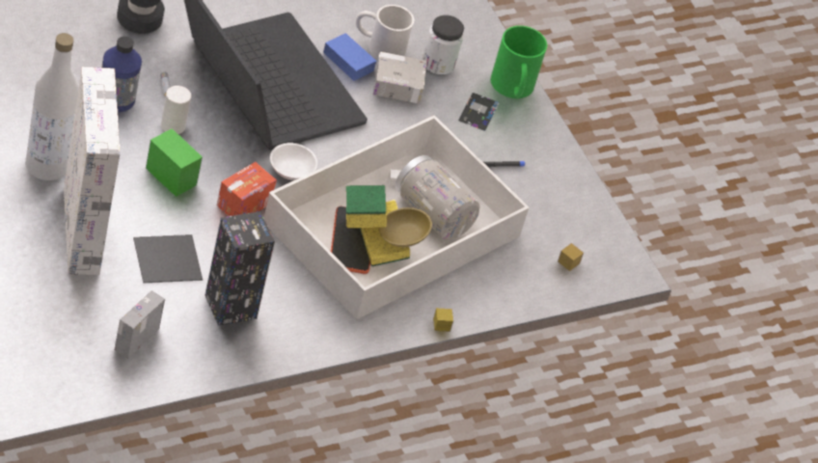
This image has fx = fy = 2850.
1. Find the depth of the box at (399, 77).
roughly 5.20 m
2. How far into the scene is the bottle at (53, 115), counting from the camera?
roughly 4.80 m
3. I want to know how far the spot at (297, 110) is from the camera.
roughly 5.13 m
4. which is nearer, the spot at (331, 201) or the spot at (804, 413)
the spot at (331, 201)
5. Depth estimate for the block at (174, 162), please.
roughly 4.90 m
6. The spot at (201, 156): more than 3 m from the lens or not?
yep
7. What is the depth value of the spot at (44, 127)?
roughly 4.82 m
